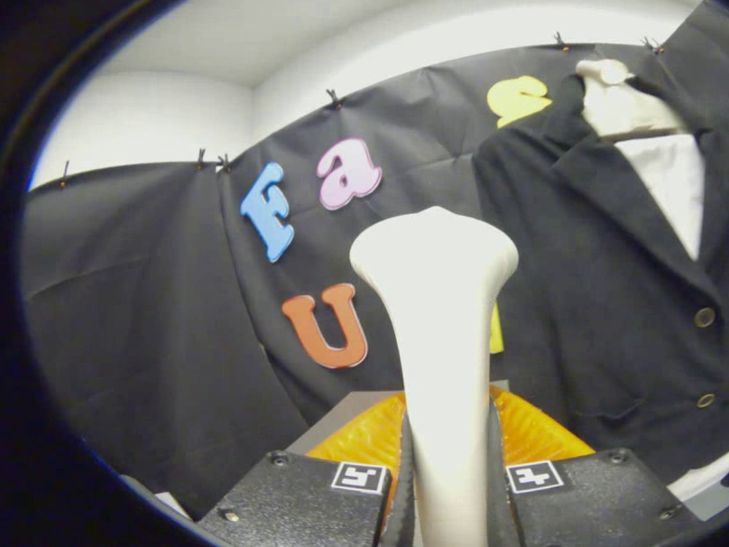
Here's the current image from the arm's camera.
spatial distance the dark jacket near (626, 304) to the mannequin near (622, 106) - 265 millimetres.
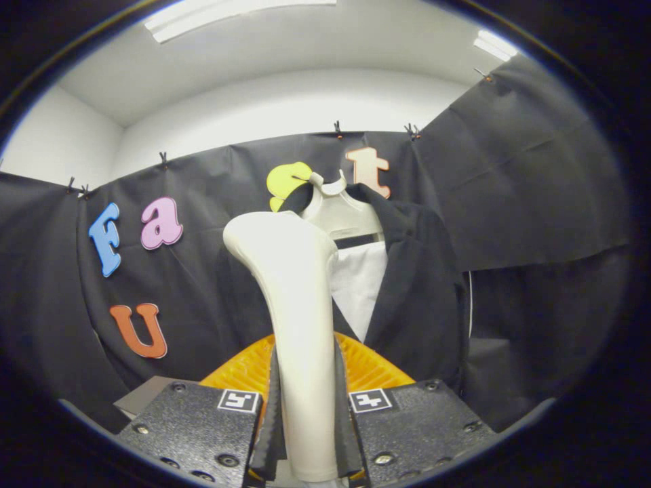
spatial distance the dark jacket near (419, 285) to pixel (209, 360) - 819 millimetres.
